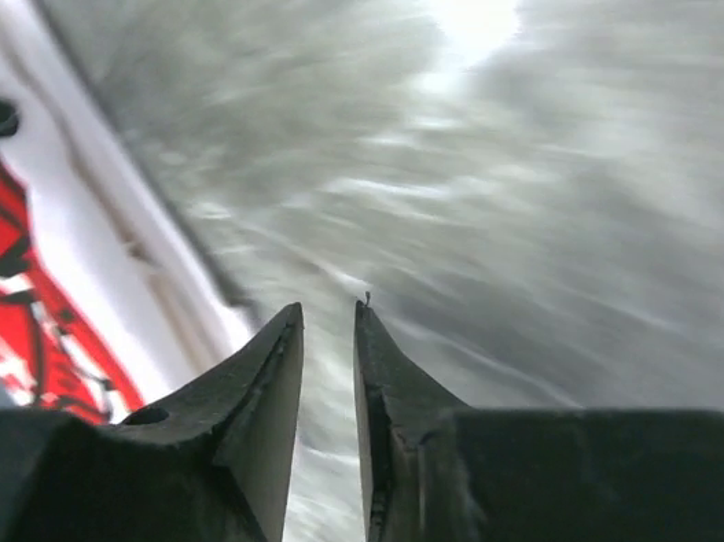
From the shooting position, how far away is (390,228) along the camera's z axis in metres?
0.145

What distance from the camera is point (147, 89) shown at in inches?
7.01

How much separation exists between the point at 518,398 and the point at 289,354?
6.4 cm

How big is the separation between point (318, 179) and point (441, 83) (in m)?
0.049

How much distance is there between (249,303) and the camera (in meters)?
0.204

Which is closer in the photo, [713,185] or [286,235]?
[713,185]

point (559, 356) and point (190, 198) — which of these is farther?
point (190, 198)

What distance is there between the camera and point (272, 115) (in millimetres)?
150

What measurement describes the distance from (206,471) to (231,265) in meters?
0.139

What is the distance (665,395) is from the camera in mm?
122

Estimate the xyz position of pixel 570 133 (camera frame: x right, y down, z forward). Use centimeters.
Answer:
(4.1, -2.7, 10.6)

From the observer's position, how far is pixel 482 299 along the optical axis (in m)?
0.139

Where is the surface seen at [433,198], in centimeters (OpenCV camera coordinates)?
(1.7, -1.8, 13.3)

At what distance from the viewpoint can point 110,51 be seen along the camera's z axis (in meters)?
0.180

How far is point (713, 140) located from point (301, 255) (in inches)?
4.49

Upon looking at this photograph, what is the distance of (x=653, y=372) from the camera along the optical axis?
0.398ft

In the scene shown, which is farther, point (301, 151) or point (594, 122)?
point (301, 151)
